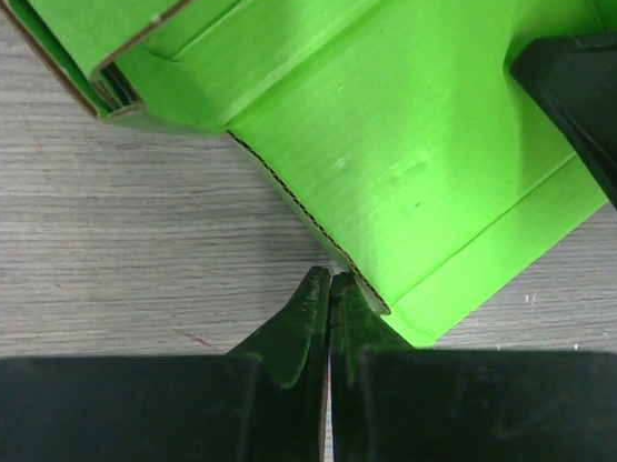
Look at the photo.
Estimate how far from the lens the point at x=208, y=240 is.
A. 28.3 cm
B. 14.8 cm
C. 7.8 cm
B
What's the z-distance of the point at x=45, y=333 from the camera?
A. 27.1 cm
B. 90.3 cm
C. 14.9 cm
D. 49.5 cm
C
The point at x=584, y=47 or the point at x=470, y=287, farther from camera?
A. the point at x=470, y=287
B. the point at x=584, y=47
A
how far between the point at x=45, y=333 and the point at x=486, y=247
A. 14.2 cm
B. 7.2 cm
A
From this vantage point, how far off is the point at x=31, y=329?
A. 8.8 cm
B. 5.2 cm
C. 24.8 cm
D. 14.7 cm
D
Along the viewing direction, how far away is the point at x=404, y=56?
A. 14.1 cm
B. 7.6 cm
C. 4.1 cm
A
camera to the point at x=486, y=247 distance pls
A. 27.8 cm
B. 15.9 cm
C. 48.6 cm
B
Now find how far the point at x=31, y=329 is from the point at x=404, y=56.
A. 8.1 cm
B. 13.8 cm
B
